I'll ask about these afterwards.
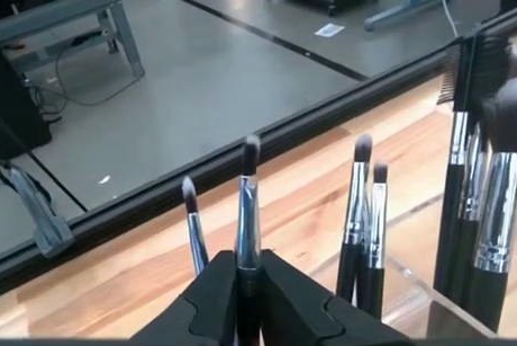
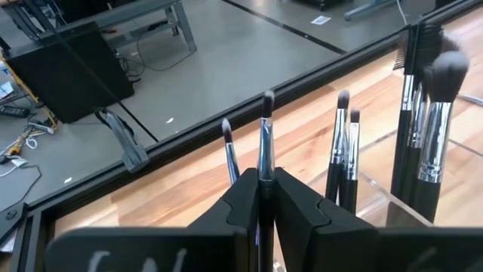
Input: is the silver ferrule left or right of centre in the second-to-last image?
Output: Right.
